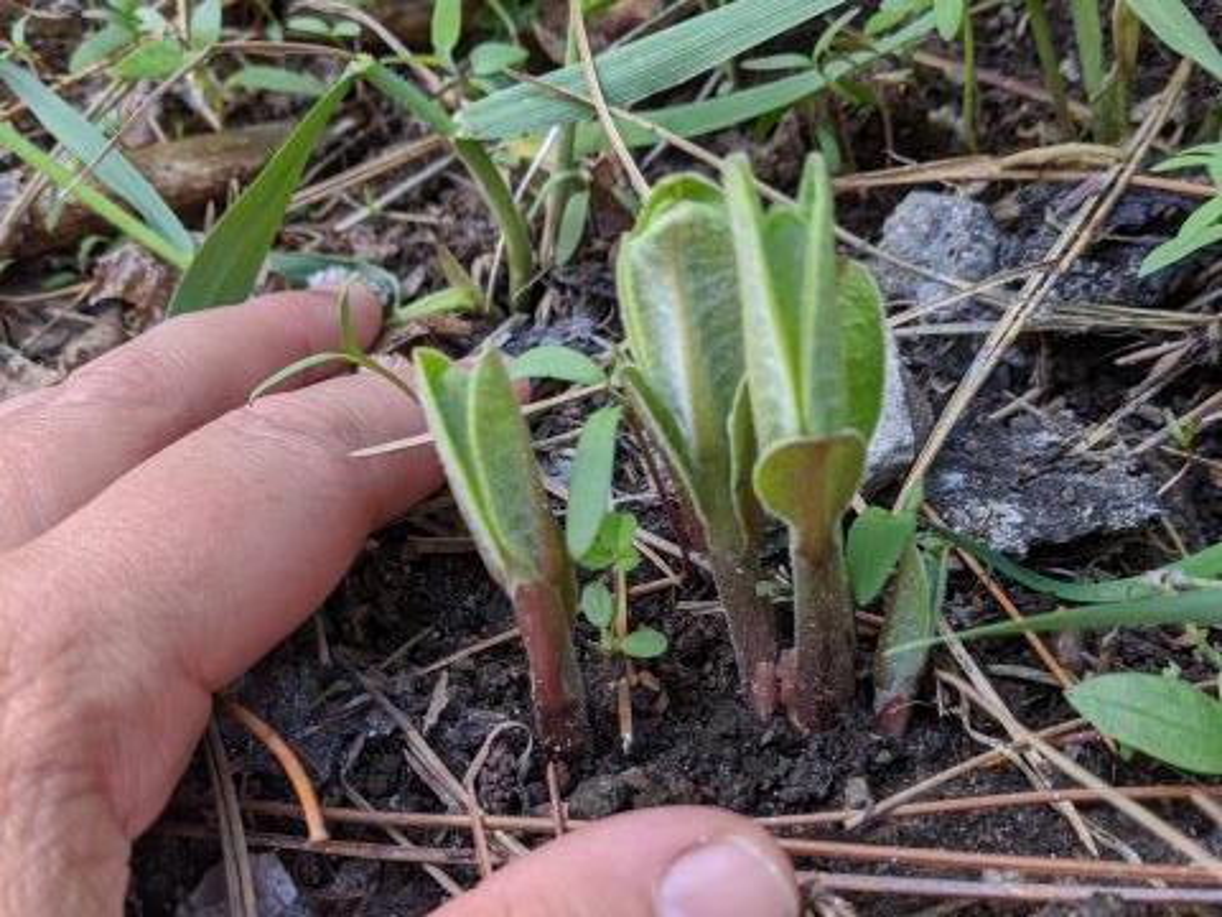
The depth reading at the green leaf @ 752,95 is 15.0 inches.
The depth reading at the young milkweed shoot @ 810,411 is 10.1 inches.
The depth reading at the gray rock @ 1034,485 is 13.2 inches.
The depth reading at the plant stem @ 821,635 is 11.7 inches.
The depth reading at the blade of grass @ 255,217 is 15.0 inches.
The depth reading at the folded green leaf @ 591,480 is 11.0 inches.
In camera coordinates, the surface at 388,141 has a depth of 18.2 inches.
